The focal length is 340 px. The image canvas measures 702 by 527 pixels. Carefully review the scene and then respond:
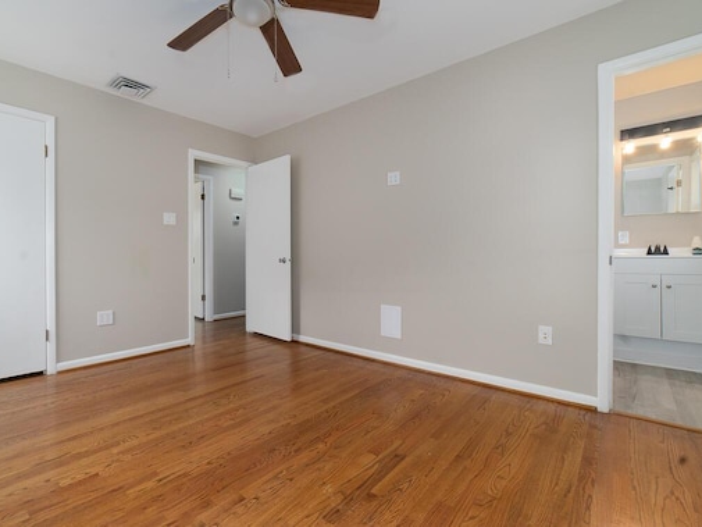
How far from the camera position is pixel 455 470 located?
62.8 inches

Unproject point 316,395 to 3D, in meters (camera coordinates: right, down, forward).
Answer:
(-0.26, 0.93, 2.36)

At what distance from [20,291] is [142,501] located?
2.27 m

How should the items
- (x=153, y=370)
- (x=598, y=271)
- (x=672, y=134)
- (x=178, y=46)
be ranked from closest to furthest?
(x=178, y=46) → (x=598, y=271) → (x=153, y=370) → (x=672, y=134)

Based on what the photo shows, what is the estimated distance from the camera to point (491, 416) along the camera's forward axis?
215 centimetres

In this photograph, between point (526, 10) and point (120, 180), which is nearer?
point (526, 10)

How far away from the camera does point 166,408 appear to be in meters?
2.07

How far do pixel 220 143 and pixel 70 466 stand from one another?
11.1 feet

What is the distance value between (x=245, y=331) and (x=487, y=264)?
3.00 metres

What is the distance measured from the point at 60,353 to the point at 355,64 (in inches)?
135

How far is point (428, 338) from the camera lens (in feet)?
9.67

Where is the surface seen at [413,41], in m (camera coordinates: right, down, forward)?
(0.42, -1.58, 2.45)

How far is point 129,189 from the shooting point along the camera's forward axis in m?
3.05

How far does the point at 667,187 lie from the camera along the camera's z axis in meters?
3.62

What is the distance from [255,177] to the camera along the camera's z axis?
4021 mm

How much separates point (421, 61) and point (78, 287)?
3.45 metres

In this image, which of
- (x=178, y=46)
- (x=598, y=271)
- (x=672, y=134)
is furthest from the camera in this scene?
(x=672, y=134)

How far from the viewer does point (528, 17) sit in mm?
2290

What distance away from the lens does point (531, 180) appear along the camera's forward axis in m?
2.50

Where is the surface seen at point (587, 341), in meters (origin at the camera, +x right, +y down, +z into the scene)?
(1.48, 0.50, 2.34)

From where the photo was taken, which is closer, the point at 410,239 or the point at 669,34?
the point at 669,34

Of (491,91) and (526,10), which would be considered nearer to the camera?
(526,10)

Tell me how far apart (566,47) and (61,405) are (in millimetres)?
4070
